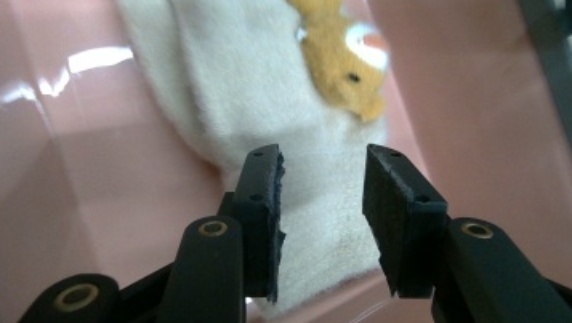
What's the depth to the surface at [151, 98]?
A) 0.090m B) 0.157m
B
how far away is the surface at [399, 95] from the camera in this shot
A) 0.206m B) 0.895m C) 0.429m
A
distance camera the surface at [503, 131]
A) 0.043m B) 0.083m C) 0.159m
C
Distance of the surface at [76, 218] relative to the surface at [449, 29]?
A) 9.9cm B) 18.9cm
B
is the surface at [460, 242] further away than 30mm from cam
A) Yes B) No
A
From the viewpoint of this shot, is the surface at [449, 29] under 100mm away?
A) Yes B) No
B
